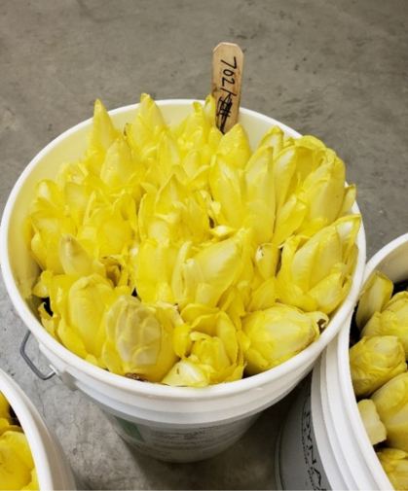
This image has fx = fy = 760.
Query: Which is closer to where the photo was taken from, the bucket handle near column 30, row 362 or the surface at column 273, row 420?
Result: the bucket handle near column 30, row 362
Query: Distance of the wooden stake label from the lens?
Result: approximately 67.2 cm
Query: Let me know the depth of the pile of endives near column 193, row 246.
Result: approximately 60.0 cm
Query: What is the depth value of the surface at column 254, row 355?
Result: approximately 57.8 cm
Query: Based on this photo, what's the distance between the wooden stake label near column 227, row 84 and the pile of endives near column 193, row 246?
Result: approximately 16.3 cm
